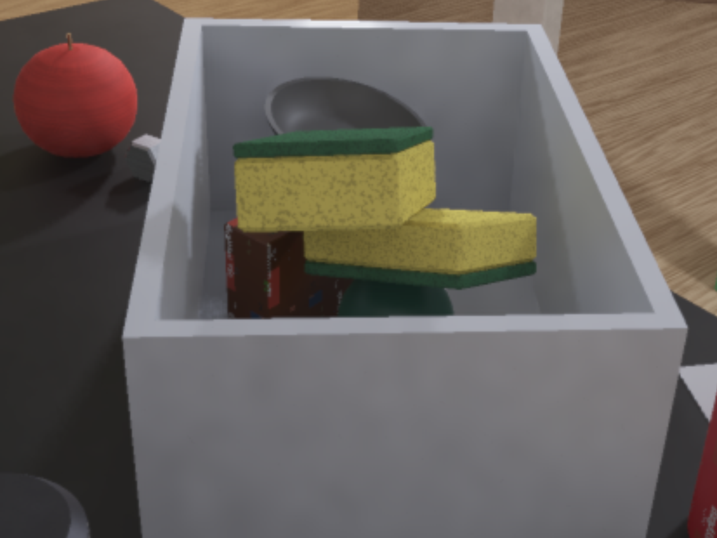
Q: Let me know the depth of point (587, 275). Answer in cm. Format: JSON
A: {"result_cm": 54}
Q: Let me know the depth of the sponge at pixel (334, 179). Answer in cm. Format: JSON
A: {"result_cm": 48}
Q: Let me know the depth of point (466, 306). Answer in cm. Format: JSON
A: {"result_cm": 65}
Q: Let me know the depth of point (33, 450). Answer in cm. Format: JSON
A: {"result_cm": 55}
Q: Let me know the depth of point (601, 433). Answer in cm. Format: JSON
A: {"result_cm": 45}
